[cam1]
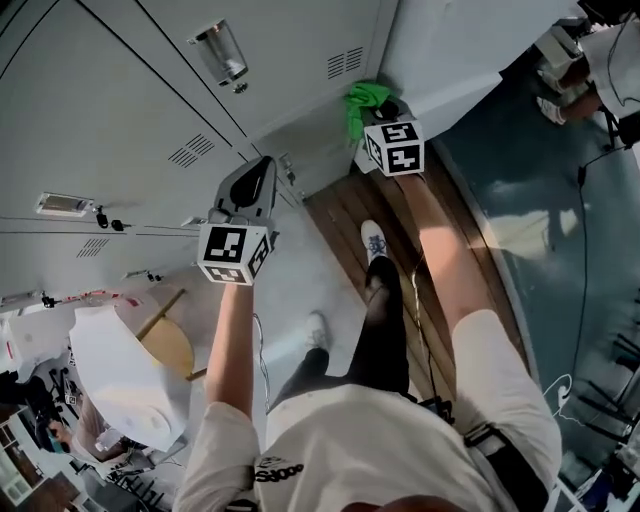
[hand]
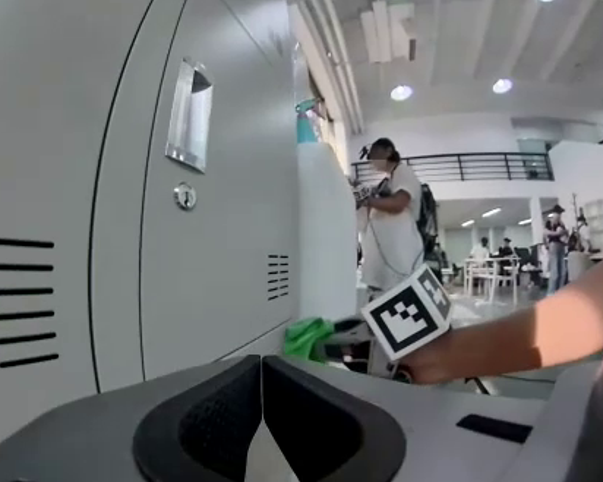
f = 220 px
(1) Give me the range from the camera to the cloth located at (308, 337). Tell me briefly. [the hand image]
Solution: Depth: 28.7 cm.
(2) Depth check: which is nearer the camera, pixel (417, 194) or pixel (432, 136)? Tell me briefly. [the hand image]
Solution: Pixel (417, 194) is in front.
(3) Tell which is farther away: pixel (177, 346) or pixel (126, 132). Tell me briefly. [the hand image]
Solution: The more distant is pixel (177, 346).
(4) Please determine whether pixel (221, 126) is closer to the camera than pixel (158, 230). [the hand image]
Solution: nope
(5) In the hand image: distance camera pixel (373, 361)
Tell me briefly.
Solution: Approximately 23.9 cm.
